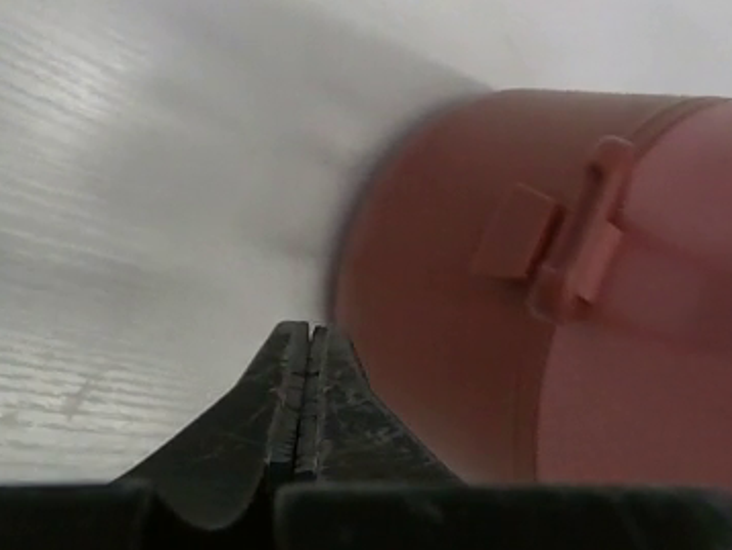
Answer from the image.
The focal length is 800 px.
* **depth of the surface at [641, 252]:** 17.3 cm
* **distance from camera to the surface at [176, 326]:** 23.5 cm
* **depth at the surface at [230, 463]:** 8.4 cm
* **the surface at [144, 109] camera range:** 21.3 cm
